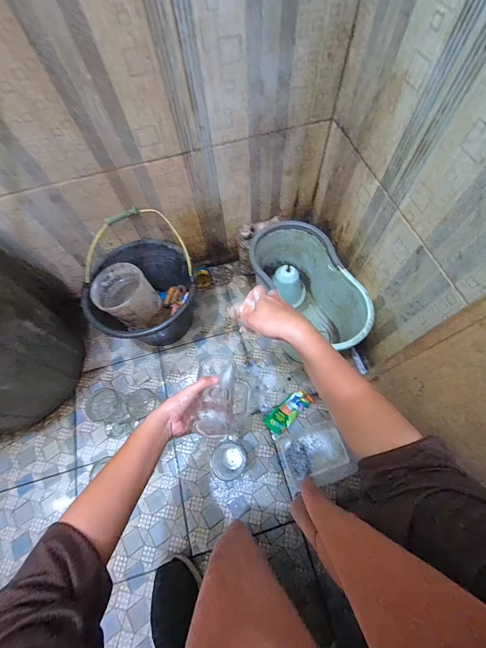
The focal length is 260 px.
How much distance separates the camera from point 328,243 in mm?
681

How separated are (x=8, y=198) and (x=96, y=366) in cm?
45.2

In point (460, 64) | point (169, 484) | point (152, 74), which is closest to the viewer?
point (460, 64)

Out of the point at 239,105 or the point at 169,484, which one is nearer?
the point at 239,105

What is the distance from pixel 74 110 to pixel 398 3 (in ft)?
1.671

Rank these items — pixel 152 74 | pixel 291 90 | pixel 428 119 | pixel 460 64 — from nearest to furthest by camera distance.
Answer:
pixel 460 64 → pixel 428 119 → pixel 152 74 → pixel 291 90

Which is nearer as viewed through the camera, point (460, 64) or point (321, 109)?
point (460, 64)

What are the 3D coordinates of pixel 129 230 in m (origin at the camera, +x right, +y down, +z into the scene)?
(-0.293, -0.240, 0.677)

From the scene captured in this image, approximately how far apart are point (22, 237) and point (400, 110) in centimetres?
79.6

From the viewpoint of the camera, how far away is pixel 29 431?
27.55 inches

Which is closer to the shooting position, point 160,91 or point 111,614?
point 160,91

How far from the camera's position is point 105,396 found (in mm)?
646

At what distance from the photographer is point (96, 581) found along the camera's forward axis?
10.40 inches

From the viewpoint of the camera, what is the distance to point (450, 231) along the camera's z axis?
379mm

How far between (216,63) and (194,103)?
6.9 cm

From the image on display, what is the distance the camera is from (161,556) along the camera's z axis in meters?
0.580

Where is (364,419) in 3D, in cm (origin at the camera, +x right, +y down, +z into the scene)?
(14.2, 11.2, 30.8)

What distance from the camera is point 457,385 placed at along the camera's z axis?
306 mm

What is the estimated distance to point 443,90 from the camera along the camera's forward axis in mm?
335

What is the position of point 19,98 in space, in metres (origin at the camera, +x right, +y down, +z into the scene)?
(-0.348, -0.351, 0.411)

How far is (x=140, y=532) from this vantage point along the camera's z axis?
1.962 feet

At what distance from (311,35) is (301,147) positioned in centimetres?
18.7

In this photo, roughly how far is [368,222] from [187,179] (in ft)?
1.356
